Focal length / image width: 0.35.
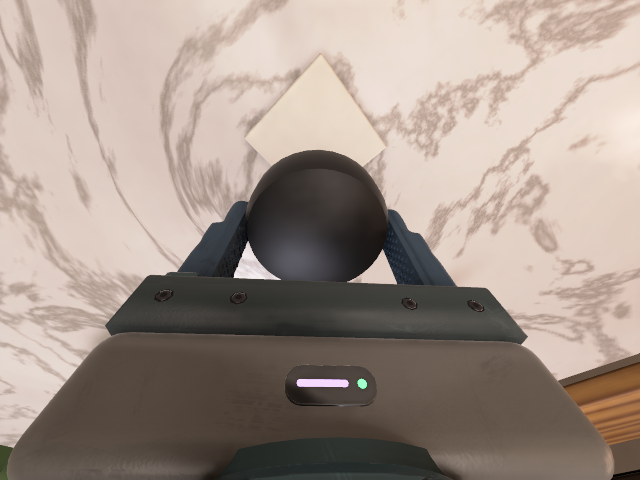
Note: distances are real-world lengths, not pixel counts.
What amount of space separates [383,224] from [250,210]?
73 mm

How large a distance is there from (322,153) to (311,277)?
0.07m

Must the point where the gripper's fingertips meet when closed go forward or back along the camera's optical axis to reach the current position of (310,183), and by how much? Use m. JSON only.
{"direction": "back", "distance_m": 0.043}

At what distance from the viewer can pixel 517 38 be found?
22.1 cm

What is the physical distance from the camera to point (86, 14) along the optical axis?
20.6cm

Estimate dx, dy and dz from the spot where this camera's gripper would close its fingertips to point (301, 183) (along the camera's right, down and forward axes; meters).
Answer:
(-0.007, -0.014, -0.043)

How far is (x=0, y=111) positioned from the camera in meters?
0.24

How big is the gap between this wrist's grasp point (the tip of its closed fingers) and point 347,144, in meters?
0.14

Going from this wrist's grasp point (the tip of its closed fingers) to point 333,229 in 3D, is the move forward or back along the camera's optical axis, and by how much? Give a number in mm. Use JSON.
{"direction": "back", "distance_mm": 34}

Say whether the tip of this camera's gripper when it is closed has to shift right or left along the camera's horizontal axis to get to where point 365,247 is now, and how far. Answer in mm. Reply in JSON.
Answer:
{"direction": "right", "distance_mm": 28}

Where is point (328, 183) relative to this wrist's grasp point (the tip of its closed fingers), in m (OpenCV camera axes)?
(0.006, -0.014, -0.043)

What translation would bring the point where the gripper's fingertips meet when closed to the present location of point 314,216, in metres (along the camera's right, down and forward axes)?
(-0.001, 0.002, -0.039)

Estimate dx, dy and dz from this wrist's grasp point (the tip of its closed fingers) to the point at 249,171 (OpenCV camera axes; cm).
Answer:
(-7.9, -6.5, 11.8)

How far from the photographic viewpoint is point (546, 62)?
9.10 inches

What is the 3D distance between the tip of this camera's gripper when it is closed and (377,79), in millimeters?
169

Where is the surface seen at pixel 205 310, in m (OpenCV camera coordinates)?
(-0.031, 0.019, 0.066)

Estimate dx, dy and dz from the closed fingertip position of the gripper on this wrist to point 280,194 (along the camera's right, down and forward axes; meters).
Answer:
(-0.018, -0.009, -0.041)

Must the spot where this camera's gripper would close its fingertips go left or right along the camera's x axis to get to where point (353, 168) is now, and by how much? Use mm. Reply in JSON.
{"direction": "right", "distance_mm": 20}

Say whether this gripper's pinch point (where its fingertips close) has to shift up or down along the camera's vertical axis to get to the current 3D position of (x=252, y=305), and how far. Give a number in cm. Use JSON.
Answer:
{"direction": "down", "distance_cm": 3.3}

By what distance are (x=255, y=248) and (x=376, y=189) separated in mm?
76
